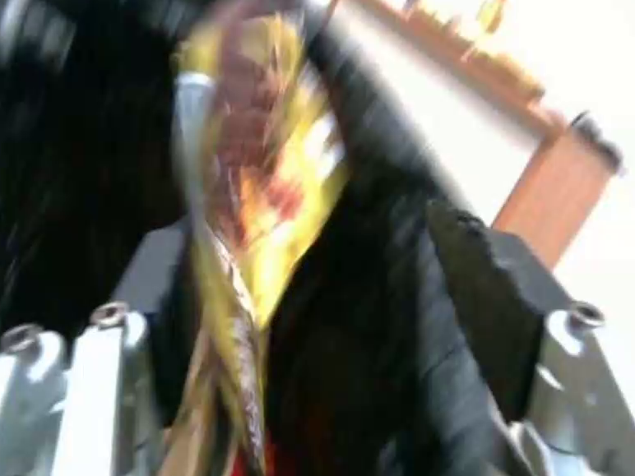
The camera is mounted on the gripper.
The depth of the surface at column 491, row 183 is 47.4cm.
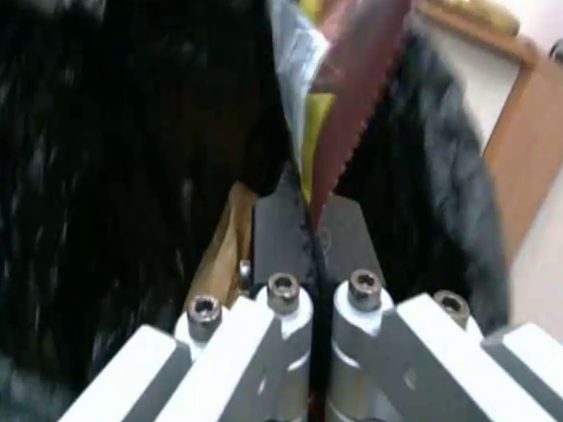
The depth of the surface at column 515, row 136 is 50.9cm.
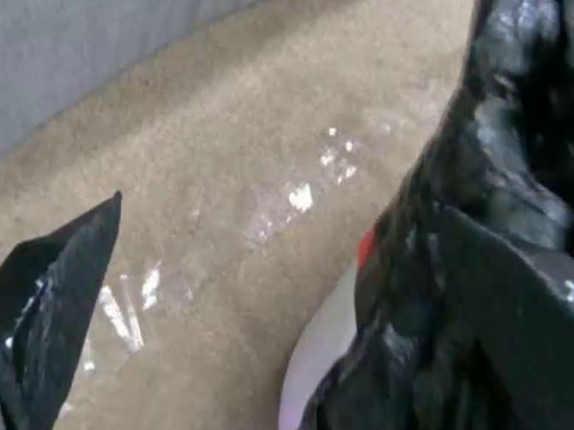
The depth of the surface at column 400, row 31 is 58.8cm.
